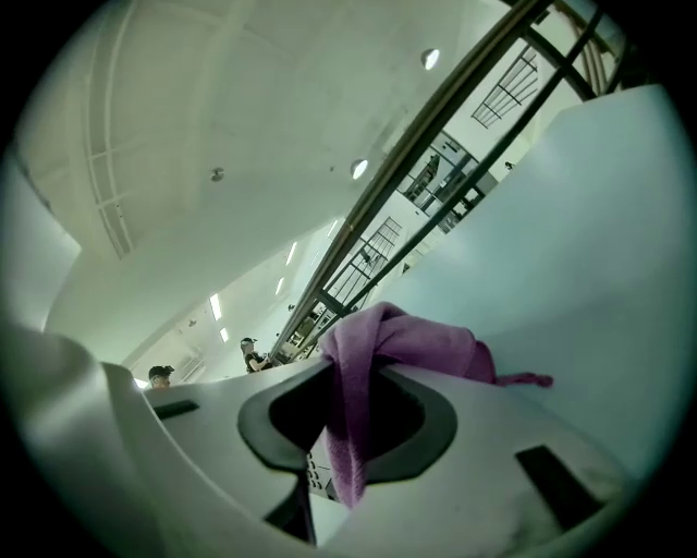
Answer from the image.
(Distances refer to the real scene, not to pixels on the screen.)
A straight line from the spot at pixel column 234, row 235 to the spot at pixel column 367, row 208 would be 275 centimeters long.
Measured point to point, the cloth at column 405, row 340 and the spot at pixel column 346, row 158 are 508 centimeters apart.
The z-distance from the camera to the cloth at column 405, row 340 is 10 centimeters.
Looking at the spot at pixel column 367, row 208 and the spot at pixel column 254, row 223, what sits nearer the lens is the spot at pixel column 367, row 208.
Going straight from the spot at pixel column 274, row 182 to the spot at pixel column 241, row 189 covers 71 centimeters.
